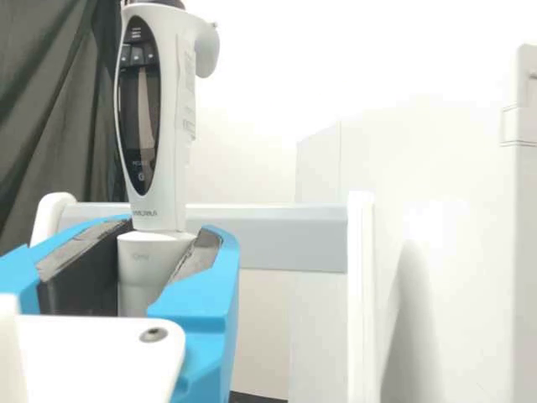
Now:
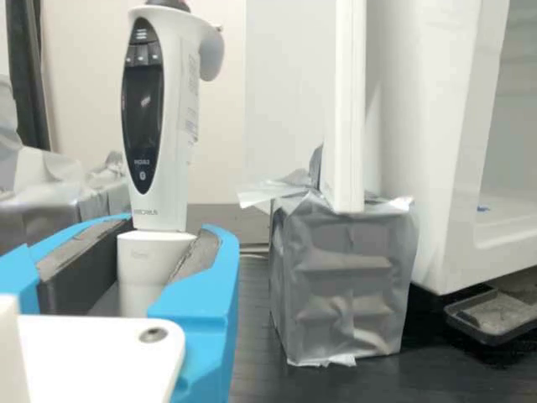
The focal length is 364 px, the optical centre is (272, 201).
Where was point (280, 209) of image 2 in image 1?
out of view
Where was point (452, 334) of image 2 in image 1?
out of view
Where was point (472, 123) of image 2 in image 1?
out of view
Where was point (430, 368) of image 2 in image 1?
out of view
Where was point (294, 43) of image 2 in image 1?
[331, 322]
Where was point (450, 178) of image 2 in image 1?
out of view
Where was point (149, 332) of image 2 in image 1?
on the gripper
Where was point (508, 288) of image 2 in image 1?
out of view
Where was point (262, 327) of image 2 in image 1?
out of view
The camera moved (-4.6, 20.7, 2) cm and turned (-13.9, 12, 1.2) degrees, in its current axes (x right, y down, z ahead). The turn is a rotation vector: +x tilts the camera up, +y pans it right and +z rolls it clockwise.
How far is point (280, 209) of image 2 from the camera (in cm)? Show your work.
Match in image 1: out of view, so can't triangulate
Depth ~ 26.8 cm
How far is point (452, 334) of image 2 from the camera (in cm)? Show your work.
Match in image 1: out of view, so can't triangulate
Depth ~ 30.5 cm
